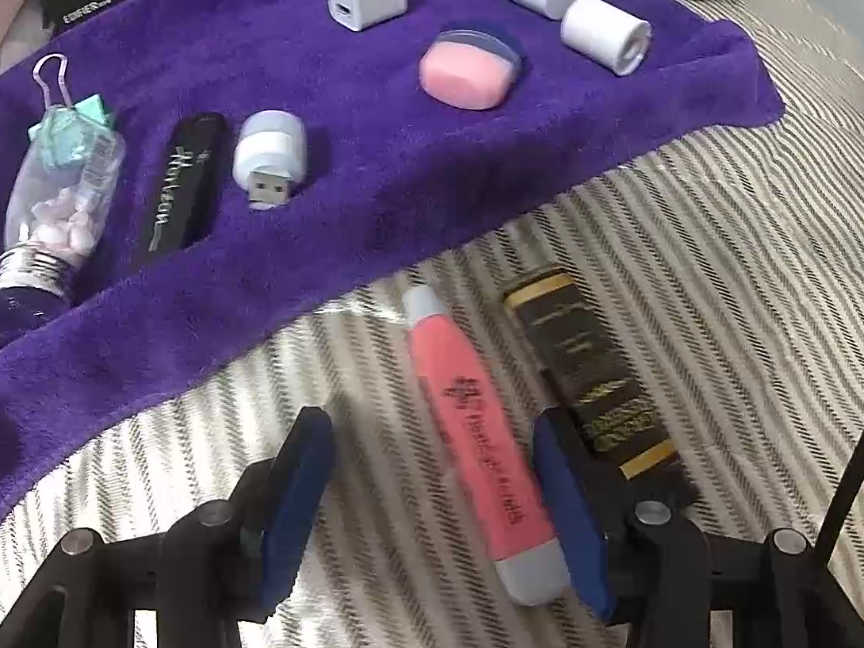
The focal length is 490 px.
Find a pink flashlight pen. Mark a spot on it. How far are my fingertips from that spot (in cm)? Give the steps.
Where the fingertips would meet: at (431, 421), depth ≈ 13.1 cm
Pink flashlight pen: at (503, 494), depth ≈ 11.0 cm
Ahead = object depth - fingertip depth = 11.0 - 13.1 = -2.1 cm
Right of the fingertips ≈ 1.8 cm
Down from the fingertips ≈ 1.4 cm
Total distance = sqrt(ahead^2 + right^2 + down^2) = sqrt((-2.1)^2 + 1.8^2 + 1.4^2) = 3.1 cm
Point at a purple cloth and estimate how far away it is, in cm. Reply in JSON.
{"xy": [410, 175], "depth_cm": 12.1}
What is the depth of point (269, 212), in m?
0.113
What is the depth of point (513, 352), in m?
0.135
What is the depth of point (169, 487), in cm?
11.5
